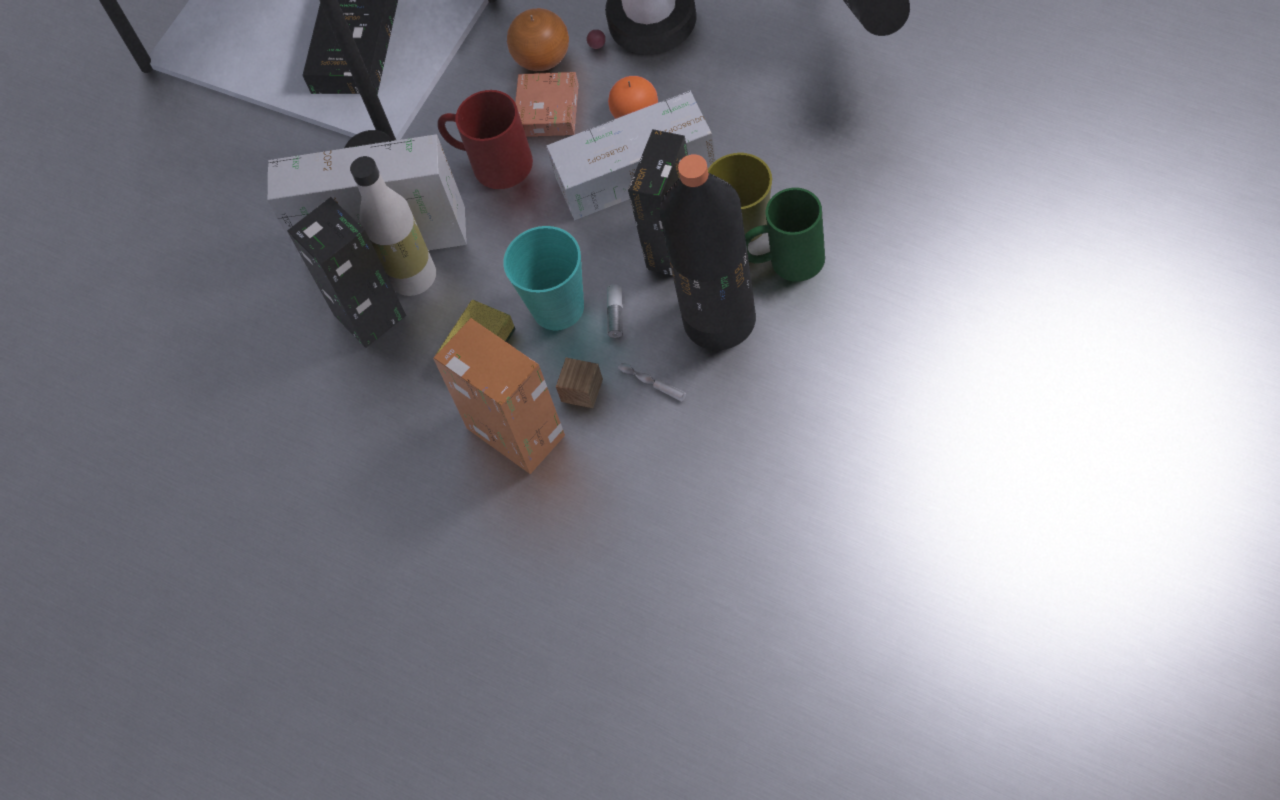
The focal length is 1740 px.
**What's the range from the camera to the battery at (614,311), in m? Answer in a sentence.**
By my estimate, the battery at (614,311) is 2.09 meters from the camera.

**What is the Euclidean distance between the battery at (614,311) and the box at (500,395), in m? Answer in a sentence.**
From the battery at (614,311) to the box at (500,395) it is 0.26 meters.

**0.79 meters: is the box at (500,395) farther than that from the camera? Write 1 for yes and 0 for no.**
1

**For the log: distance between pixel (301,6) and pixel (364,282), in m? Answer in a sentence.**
The real-world distance between pixel (301,6) and pixel (364,282) is approximately 0.55 meters.

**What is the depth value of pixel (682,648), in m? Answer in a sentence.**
Pixel (682,648) is at a depth of 1.89 meters.

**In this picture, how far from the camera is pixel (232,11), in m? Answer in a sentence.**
From where the picture was taken, pixel (232,11) is about 2.40 meters away.

